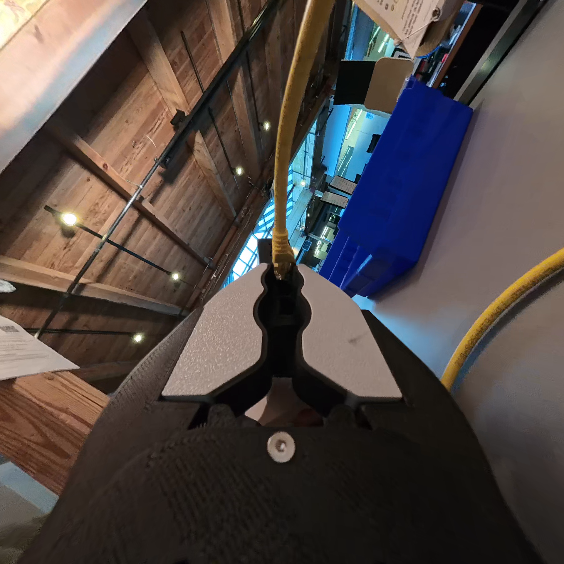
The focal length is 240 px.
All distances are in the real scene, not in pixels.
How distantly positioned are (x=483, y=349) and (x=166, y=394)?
152mm

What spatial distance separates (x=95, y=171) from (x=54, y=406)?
277.3cm

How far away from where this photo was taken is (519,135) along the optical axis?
191 mm

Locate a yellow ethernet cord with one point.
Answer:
(282, 244)

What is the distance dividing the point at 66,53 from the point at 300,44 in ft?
6.15

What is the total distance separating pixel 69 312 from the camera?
9.813ft

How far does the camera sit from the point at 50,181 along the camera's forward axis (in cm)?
223.6

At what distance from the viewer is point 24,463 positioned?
2.075 feet

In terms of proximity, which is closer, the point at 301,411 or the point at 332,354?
the point at 332,354

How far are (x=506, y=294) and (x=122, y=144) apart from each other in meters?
3.59

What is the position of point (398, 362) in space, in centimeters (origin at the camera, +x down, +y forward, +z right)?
(2.5, 7.3, 3.6)

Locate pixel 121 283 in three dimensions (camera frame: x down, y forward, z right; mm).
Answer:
(24, 3577, -2422)

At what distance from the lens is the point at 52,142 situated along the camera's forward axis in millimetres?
2134

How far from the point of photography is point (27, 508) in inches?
86.95

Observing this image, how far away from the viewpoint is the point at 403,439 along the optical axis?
5.5cm

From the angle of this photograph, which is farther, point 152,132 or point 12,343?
point 152,132

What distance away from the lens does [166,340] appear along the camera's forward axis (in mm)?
79

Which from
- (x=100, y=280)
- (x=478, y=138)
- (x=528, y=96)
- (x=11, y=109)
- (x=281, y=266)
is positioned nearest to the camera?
(x=281, y=266)
